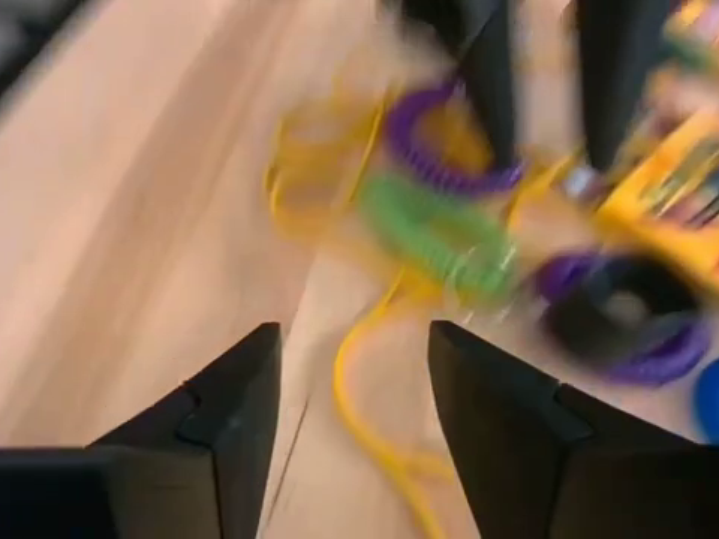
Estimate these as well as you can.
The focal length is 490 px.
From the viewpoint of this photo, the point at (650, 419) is 15.4 cm away.
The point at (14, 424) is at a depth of 12.8 cm.
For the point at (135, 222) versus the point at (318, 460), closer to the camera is the point at (318, 460).
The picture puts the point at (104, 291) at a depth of 14.8 cm.
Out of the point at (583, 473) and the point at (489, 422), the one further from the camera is the point at (489, 422).
